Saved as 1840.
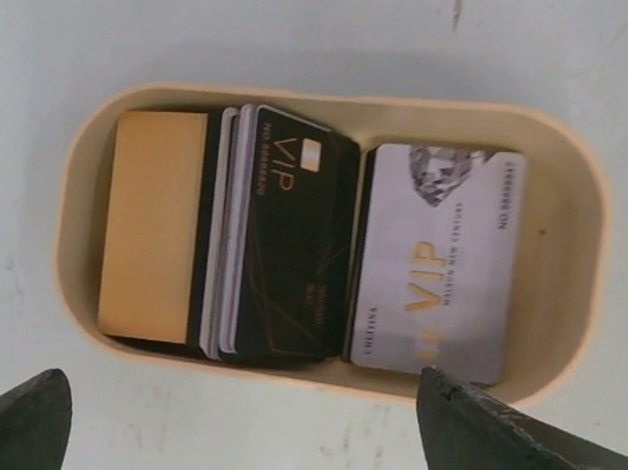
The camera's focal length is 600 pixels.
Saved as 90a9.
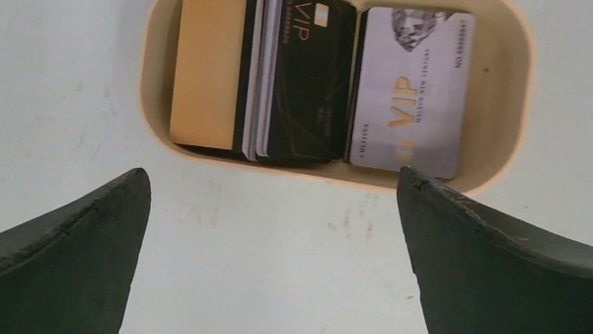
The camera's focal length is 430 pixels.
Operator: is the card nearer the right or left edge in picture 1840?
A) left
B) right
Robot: B)
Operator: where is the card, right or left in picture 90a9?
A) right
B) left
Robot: A)
